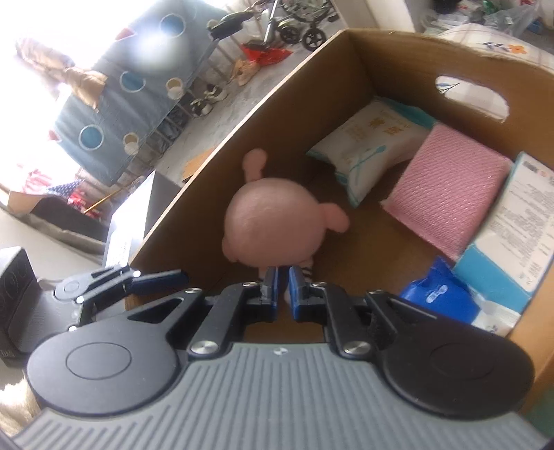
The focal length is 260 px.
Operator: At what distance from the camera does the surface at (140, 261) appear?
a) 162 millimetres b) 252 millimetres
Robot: b
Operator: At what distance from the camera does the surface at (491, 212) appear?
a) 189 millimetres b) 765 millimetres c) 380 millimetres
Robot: a
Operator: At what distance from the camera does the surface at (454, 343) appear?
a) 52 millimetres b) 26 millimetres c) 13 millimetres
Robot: a
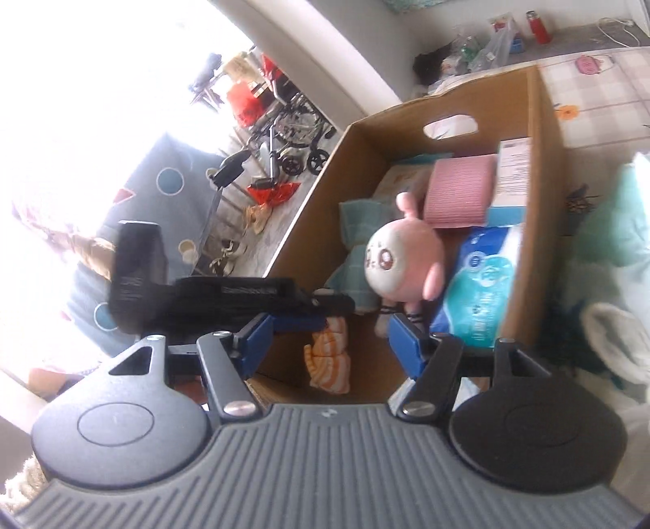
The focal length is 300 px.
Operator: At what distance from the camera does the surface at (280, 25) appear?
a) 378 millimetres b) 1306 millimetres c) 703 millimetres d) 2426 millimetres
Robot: b
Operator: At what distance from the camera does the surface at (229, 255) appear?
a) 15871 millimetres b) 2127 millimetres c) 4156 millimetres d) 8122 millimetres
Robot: b
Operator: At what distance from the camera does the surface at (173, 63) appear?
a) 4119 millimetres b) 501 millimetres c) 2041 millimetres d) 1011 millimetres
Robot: c
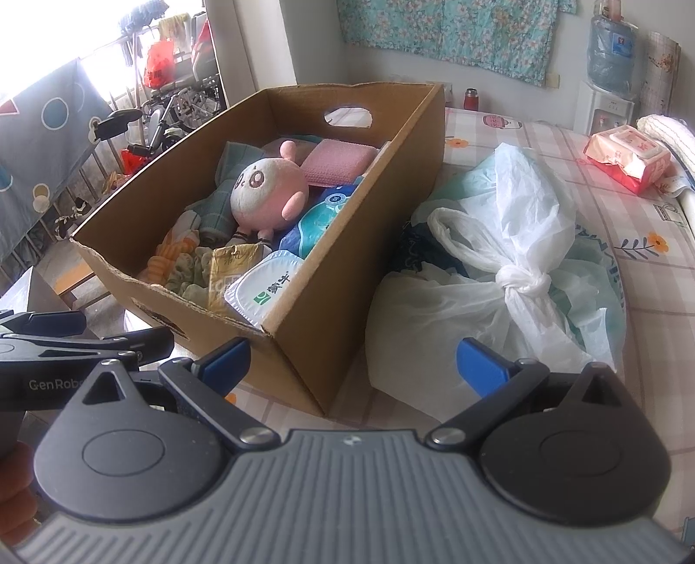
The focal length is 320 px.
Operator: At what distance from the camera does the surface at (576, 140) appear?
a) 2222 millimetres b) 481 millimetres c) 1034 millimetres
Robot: b
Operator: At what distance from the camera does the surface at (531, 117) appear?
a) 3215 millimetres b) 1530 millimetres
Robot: b
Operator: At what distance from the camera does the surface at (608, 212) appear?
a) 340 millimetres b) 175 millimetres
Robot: a
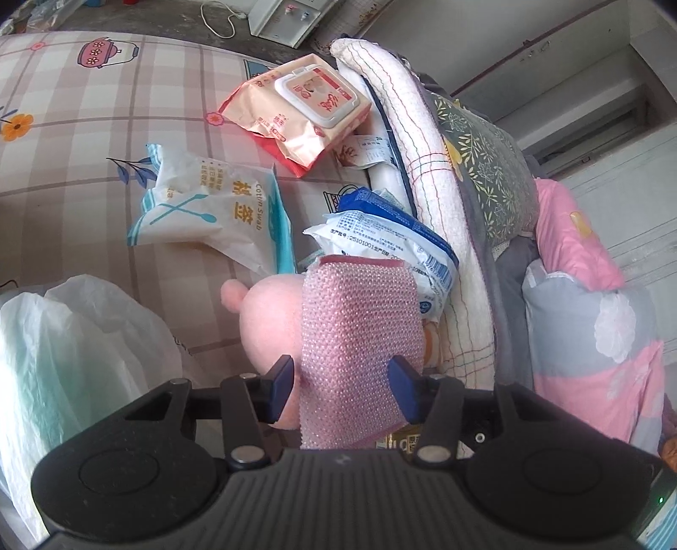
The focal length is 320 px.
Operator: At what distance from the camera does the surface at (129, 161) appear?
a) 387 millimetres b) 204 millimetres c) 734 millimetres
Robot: b
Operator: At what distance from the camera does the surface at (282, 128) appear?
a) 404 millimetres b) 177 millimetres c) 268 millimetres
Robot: c
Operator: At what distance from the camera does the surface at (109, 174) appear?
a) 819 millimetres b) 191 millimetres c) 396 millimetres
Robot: b
